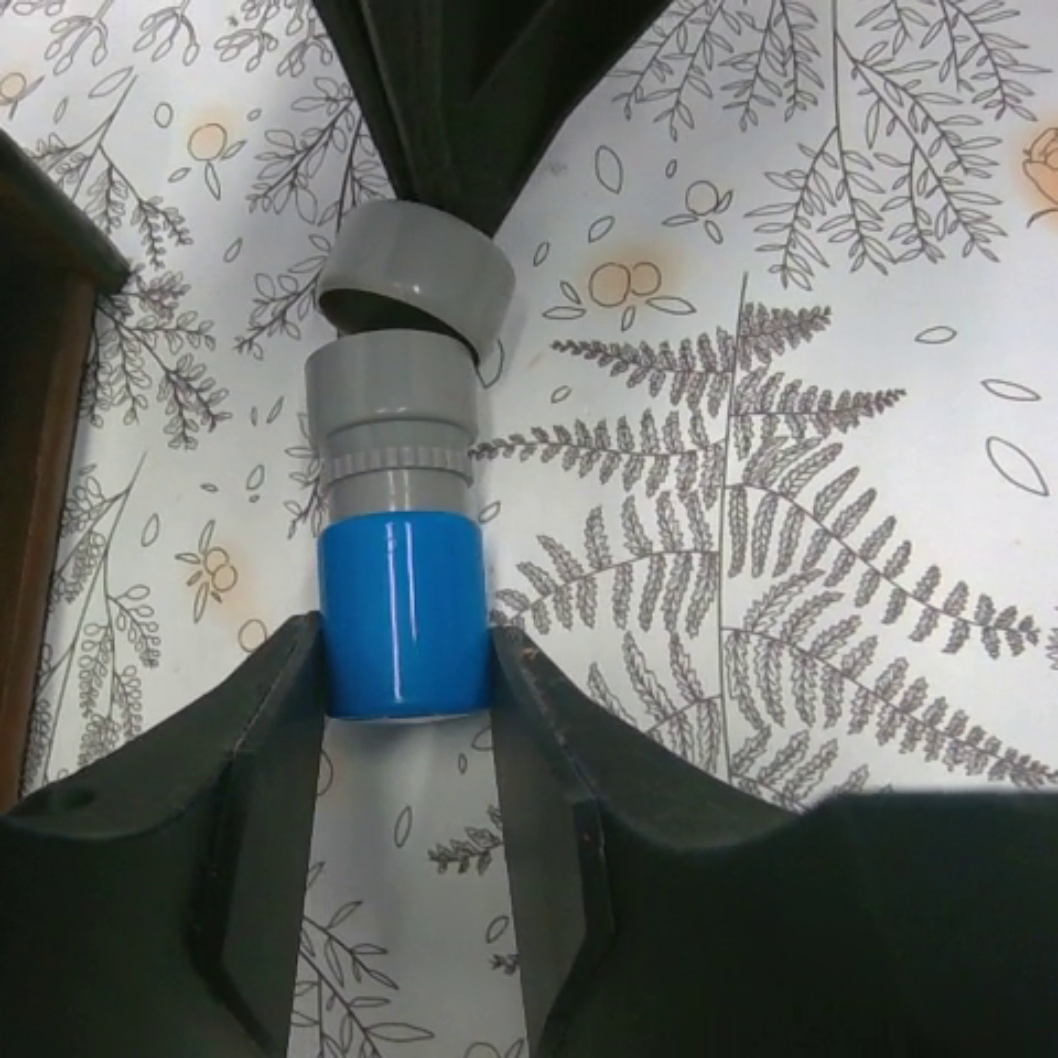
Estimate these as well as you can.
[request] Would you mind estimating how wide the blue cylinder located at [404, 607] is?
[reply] 2.6 cm
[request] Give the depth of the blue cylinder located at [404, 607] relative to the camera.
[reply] 13.1 cm
